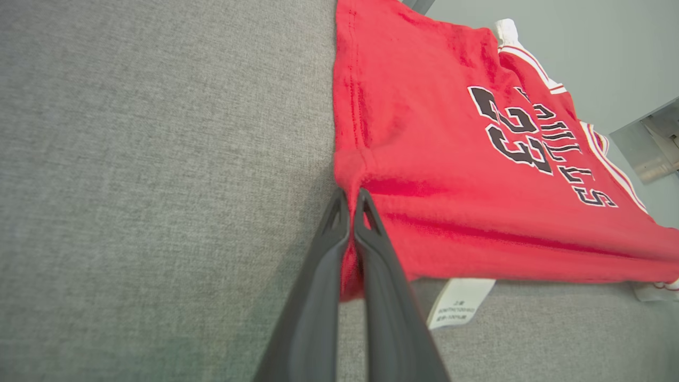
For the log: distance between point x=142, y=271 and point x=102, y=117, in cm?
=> 7.1
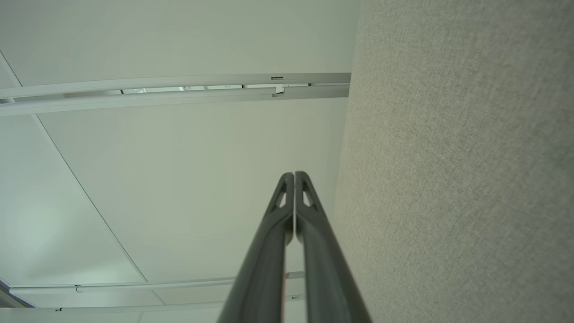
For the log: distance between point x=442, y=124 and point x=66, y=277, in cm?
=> 155.7
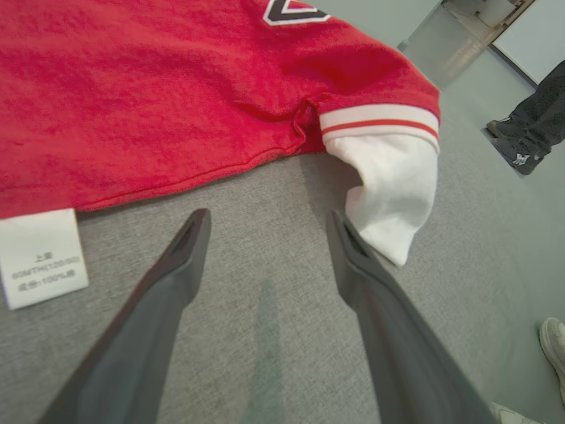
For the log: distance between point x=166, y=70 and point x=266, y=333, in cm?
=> 13.9
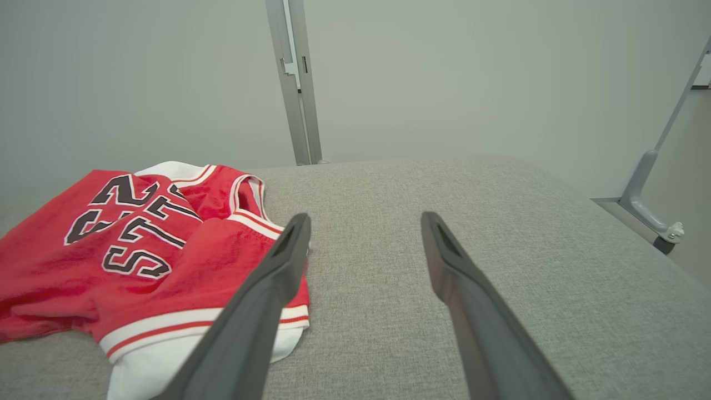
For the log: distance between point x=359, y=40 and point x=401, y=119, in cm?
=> 21.3
